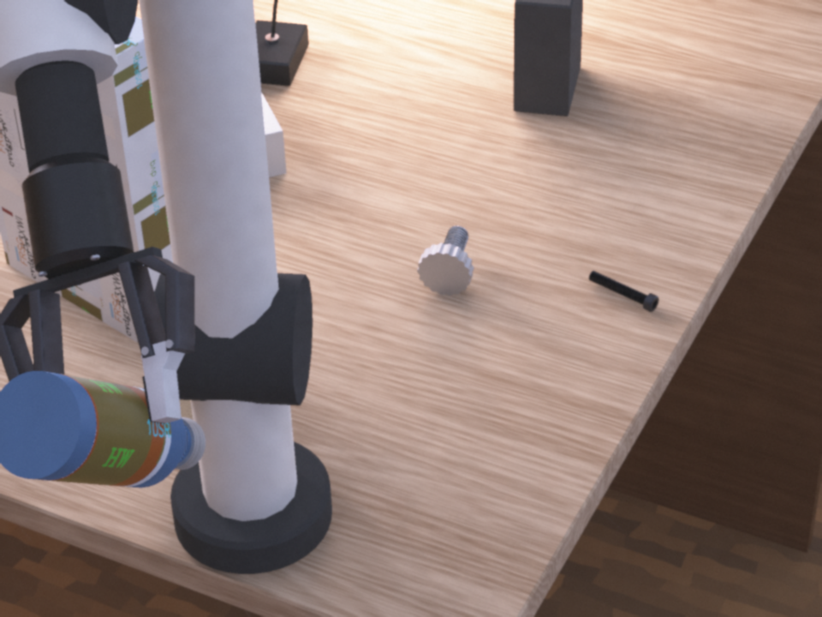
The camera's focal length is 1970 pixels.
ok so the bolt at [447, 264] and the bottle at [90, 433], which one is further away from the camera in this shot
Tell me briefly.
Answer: The bolt, by depth.
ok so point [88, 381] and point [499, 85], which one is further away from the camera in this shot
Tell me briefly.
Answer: Point [499, 85], by depth.
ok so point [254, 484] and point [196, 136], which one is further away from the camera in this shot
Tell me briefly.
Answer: Point [254, 484], by depth.
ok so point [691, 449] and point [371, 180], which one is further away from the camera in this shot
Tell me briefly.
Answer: Point [691, 449], by depth.
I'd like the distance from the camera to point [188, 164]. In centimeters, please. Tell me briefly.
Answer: Somewhere near 127 centimetres.
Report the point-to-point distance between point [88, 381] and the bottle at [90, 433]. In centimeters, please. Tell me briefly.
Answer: Around 4 centimetres, point to point.
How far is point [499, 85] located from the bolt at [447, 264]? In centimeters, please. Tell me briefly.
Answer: It's about 33 centimetres.
